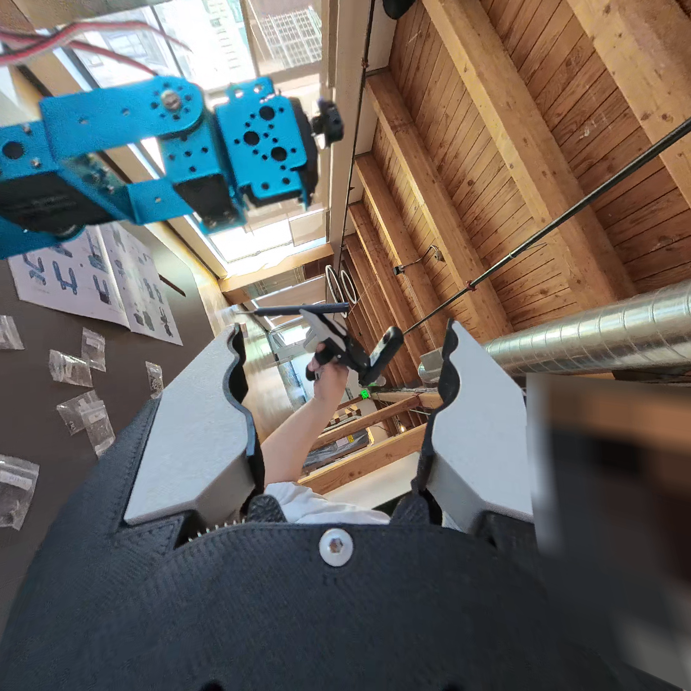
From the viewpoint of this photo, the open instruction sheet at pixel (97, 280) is 49 centimeters away.
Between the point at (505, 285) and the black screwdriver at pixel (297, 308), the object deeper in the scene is the point at (505, 285).
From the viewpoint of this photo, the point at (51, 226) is 15 centimeters away.
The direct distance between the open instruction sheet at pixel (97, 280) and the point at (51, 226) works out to 43 centimeters.
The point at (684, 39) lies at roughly 127 centimeters from the camera.
